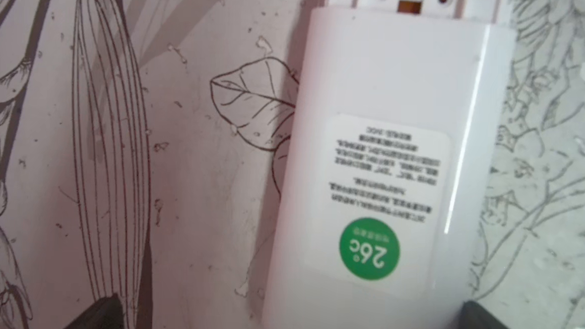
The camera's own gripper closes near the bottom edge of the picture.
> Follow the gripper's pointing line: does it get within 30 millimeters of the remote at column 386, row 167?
no
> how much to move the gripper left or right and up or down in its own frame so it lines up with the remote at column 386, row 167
28 millimeters right and 39 millimeters up
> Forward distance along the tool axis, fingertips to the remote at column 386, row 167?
around 14 millimeters
